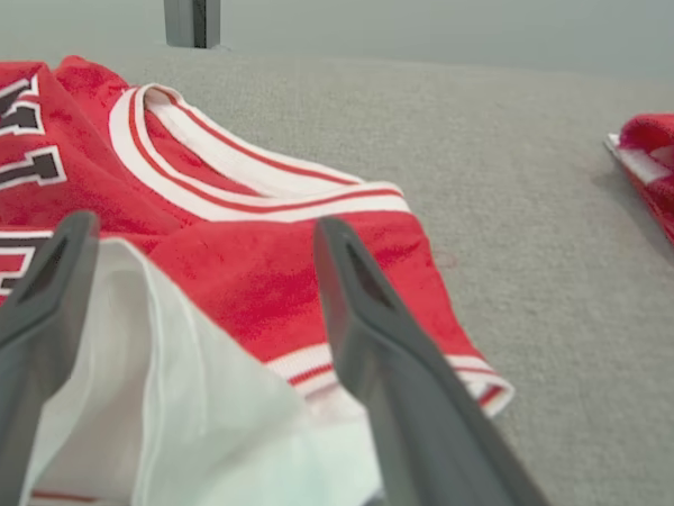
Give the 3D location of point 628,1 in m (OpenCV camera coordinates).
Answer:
(0.323, -0.283, 0.671)

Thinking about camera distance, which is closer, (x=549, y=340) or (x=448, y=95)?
(x=549, y=340)

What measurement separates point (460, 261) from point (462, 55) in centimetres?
54.1

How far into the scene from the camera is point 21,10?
0.617 metres

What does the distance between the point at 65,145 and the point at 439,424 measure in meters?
0.158

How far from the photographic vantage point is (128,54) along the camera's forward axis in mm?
357

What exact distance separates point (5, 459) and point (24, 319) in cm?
2.0

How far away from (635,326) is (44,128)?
21.8cm

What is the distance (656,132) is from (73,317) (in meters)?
0.260

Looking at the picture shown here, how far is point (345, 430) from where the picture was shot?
15.8 centimetres

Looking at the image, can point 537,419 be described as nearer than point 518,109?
Yes

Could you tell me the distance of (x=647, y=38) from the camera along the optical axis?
0.699 metres

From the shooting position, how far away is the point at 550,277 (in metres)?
0.231

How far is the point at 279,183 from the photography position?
0.765 ft

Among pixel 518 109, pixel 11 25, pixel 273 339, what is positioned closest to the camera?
pixel 273 339

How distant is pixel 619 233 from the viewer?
260mm

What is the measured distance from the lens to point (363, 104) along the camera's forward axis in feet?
1.071

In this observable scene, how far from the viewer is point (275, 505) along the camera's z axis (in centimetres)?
14.1

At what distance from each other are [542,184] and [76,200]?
20.9 centimetres

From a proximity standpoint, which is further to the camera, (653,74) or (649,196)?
(653,74)

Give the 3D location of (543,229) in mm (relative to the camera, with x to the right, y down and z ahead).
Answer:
(84, -11, 254)

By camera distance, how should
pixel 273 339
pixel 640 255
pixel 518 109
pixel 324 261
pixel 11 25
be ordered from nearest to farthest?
1. pixel 324 261
2. pixel 273 339
3. pixel 640 255
4. pixel 518 109
5. pixel 11 25

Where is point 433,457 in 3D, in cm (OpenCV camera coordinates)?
(1.1, 2.4, 7.0)
